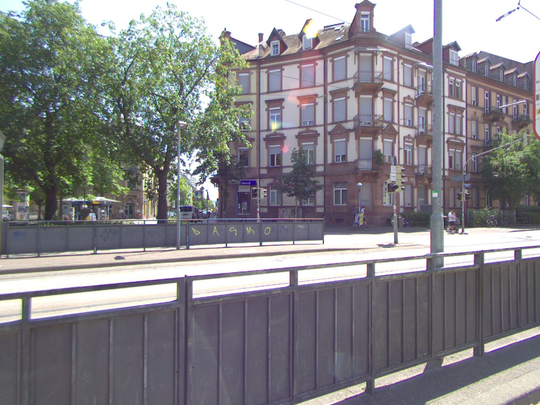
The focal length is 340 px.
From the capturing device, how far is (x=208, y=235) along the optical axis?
477 inches

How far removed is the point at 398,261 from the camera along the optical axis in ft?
31.2

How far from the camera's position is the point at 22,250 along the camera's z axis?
9.36 m

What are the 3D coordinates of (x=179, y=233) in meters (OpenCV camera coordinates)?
(-3.05, 1.01, 11.58)

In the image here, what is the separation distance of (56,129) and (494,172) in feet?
120

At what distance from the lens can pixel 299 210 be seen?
32.5 meters

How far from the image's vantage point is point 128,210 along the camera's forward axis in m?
65.4

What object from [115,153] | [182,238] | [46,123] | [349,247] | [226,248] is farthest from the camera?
[46,123]

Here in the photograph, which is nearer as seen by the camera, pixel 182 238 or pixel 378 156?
pixel 182 238

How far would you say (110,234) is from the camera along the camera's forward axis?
1052 centimetres

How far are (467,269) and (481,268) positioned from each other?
593mm

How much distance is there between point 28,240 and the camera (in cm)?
945

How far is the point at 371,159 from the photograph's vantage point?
29701mm

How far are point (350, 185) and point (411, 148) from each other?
310 inches

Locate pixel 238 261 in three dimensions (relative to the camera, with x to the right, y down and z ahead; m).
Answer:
(-0.85, 1.55, 9.32)

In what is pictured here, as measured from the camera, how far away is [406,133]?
3265 cm

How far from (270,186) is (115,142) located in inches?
718

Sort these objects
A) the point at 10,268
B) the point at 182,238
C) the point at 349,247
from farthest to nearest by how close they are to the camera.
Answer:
the point at 349,247 > the point at 182,238 > the point at 10,268

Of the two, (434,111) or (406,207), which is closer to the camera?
(434,111)

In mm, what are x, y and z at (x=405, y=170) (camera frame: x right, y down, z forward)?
(12890, -2879, 32634)

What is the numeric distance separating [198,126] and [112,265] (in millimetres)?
12472

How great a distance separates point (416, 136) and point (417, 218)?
8101 millimetres

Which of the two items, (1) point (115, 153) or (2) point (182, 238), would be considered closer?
(2) point (182, 238)
